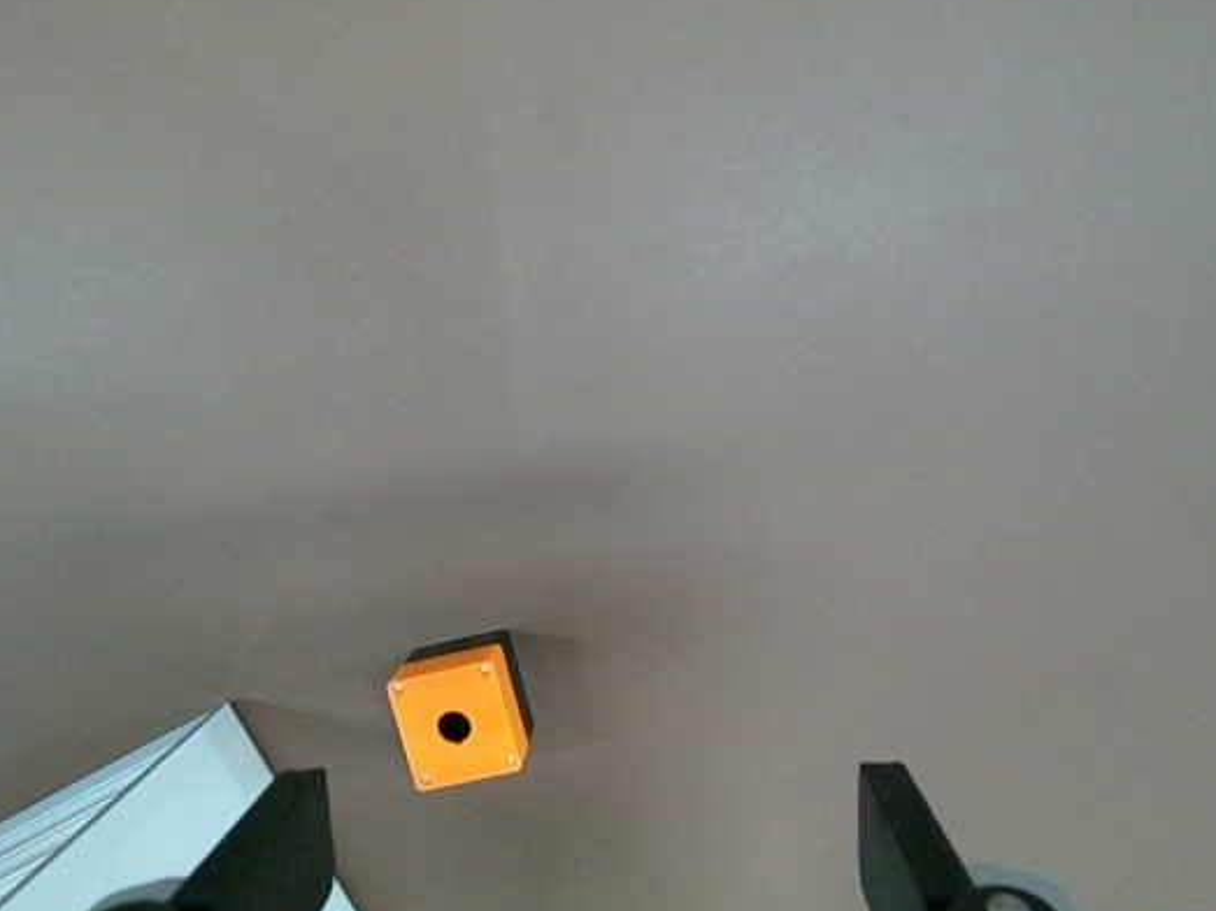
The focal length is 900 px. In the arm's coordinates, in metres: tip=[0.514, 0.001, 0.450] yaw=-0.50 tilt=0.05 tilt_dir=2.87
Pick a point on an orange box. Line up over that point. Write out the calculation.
Orange box: at (459, 705)
Where the gripper would land: (661, 455)
Offset right in the image ≈ -0.131 m
Offset up in the image ≈ -0.155 m
Image right, in the arm's axes = (cos(yaw), sin(yaw)) = (cos(-0.50), sin(-0.50)) = (0.878, -0.479)
Image up, in the arm's axes = (-sin(yaw), cos(yaw)) = (0.479, 0.878)
Move = offset right * image right + offset up * image up = -0.131 * (0.878, -0.479) + (-0.155) * (0.479, 0.878) = (-0.189, -0.073) m
New position = tip + move = (0.514, 0.001) + (-0.189, -0.073) = (0.325, -0.072) m
Length of the move = sqrt((-0.189)^2 + (-0.073)^2) = 0.203 m
Lined up before the move (within 0.02 m)? 0.203 >= 0.02, so no
